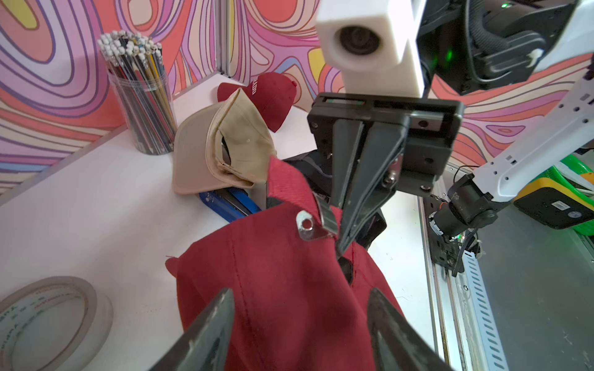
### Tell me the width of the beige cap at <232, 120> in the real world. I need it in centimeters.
20.2 cm

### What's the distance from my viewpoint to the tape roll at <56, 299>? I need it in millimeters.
252 mm

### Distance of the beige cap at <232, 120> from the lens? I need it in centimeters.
42.9 cm

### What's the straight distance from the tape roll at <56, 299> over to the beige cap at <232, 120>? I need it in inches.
13.6 in

